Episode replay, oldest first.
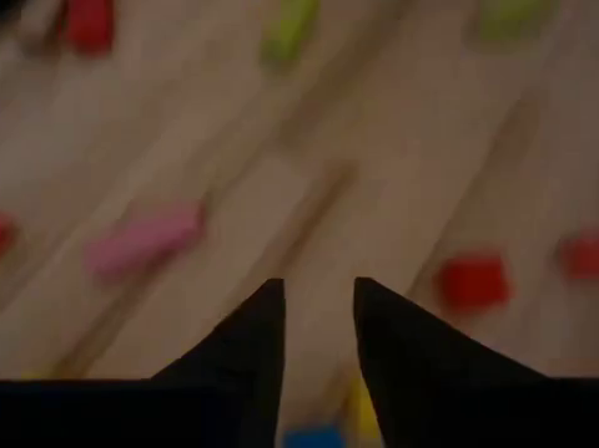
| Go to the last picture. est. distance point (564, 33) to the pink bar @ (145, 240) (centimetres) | 36.9 |
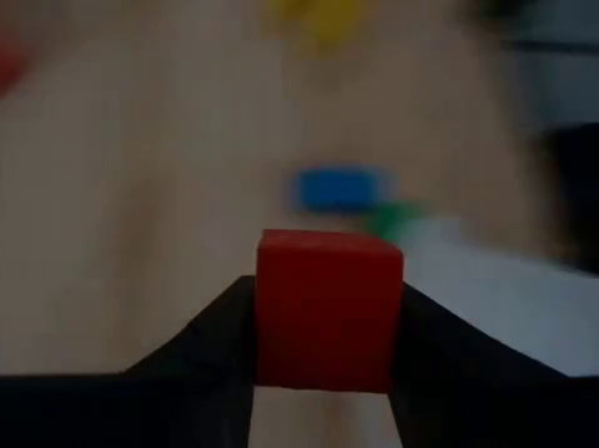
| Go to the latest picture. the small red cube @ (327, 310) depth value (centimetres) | 8.0 |
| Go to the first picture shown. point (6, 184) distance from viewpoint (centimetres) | 27.5 |
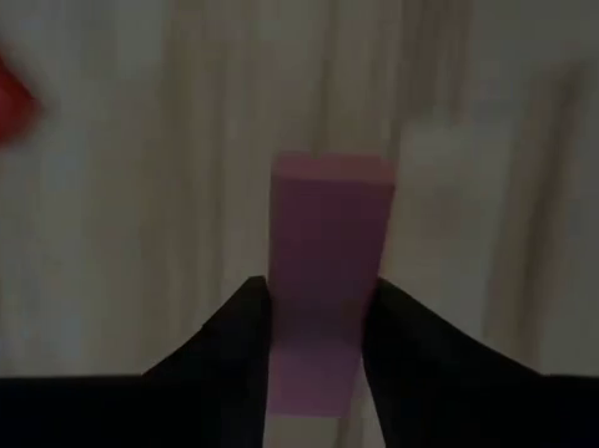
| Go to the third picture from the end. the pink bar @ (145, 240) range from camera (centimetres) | 25.2 |
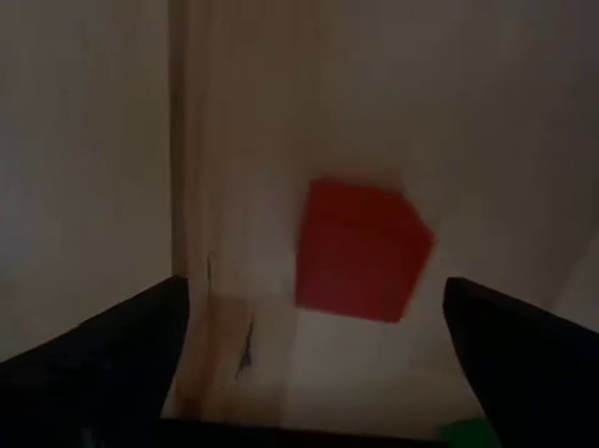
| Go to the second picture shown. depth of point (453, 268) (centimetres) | 27.6 |
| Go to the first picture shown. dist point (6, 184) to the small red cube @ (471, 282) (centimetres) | 31.5 |
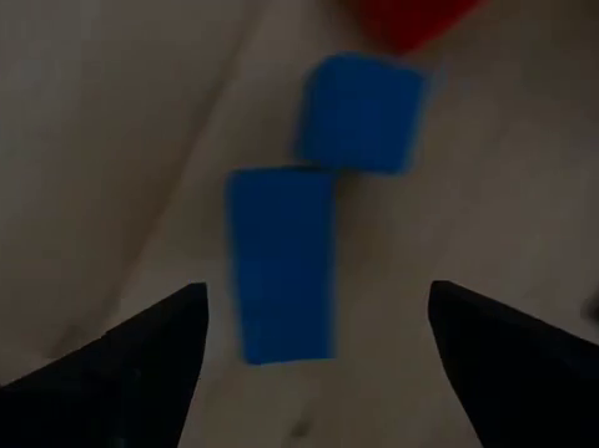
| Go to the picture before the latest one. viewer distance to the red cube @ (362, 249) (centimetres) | 11.1 |
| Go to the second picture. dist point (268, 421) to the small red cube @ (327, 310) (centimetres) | 19.0 |
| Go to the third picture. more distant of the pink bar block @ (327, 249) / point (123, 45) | point (123, 45) |
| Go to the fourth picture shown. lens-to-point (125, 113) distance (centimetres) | 11.9 |
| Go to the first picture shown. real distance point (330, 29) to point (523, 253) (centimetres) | 22.6 |
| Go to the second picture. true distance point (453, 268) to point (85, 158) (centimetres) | 26.5 |
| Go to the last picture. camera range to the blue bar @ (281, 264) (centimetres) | 12.7 |
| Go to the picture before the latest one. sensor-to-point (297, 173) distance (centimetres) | 12.9 |
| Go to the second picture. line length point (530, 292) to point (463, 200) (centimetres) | 8.5 |
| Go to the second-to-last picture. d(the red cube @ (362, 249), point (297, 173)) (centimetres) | 3.4 |
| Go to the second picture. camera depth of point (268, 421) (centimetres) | 23.9 |
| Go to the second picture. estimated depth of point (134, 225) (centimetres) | 26.6 |
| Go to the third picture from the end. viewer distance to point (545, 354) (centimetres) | 17.3 |
